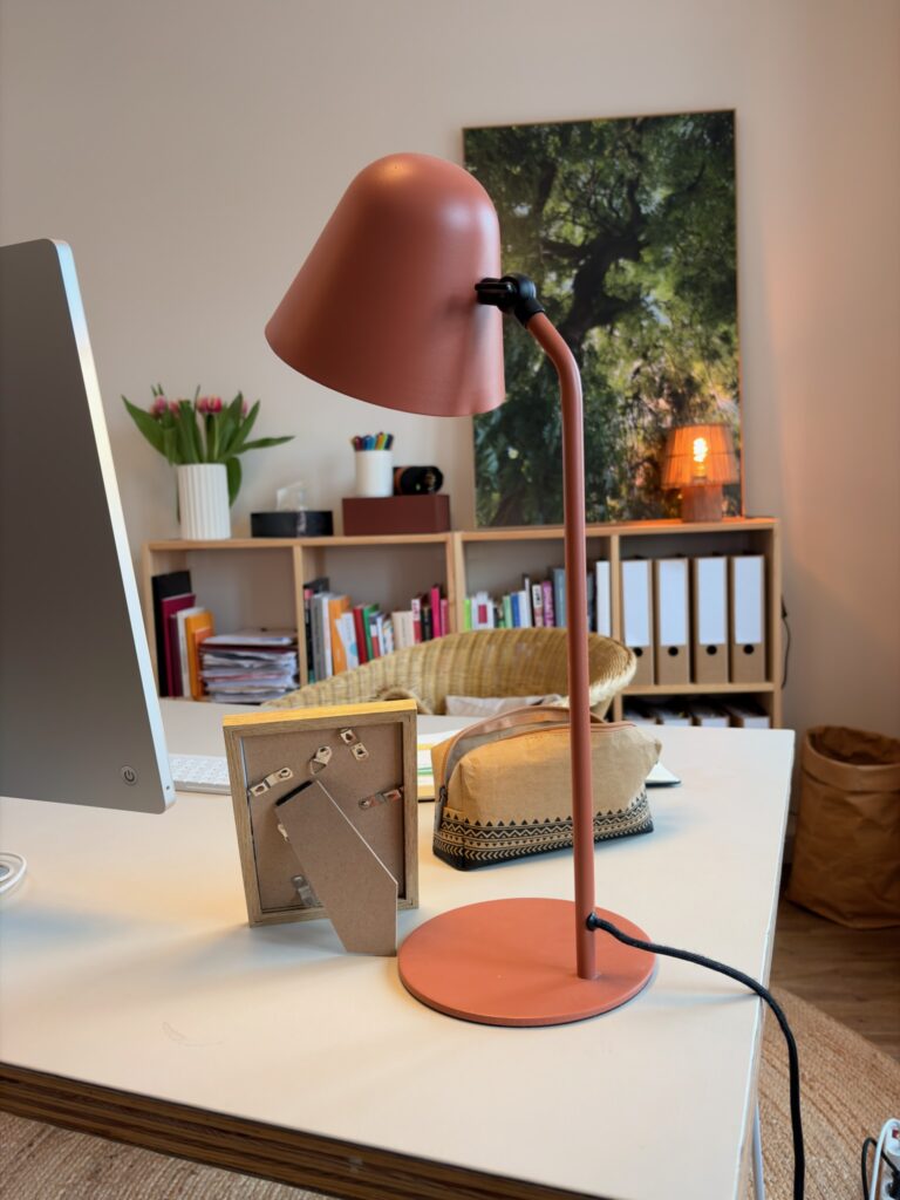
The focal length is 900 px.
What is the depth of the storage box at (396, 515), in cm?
243.2
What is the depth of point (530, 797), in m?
0.74
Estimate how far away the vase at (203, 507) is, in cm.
243.6
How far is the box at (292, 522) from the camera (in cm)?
242.7
